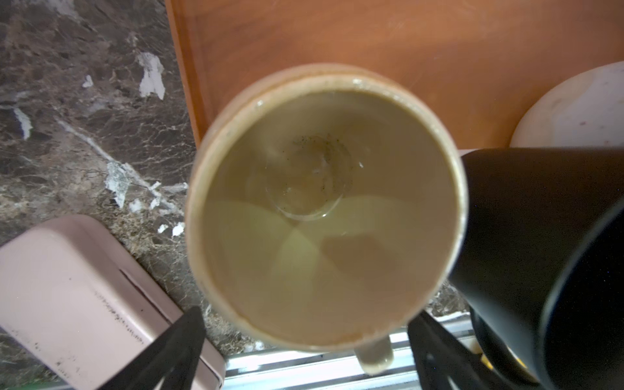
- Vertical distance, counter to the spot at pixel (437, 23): 0 centimetres.
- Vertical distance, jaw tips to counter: 7 centimetres.
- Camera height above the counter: 15 centimetres.
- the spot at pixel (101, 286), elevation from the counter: 3 centimetres.
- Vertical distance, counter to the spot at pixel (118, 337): 3 centimetres.
